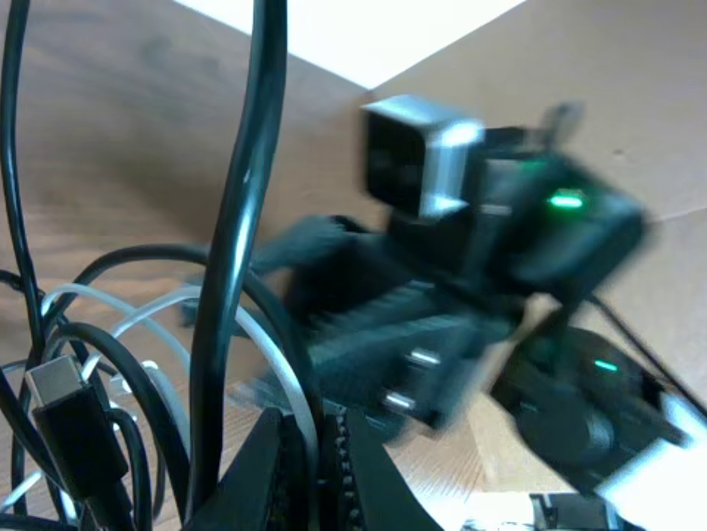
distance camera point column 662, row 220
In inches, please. 29.6 inches
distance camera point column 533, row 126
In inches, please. 32.2 inches
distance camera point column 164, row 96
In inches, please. 19.3 inches
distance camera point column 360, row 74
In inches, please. 34.8 inches
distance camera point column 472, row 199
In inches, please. 8.0 inches
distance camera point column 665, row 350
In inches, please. 30.1 inches
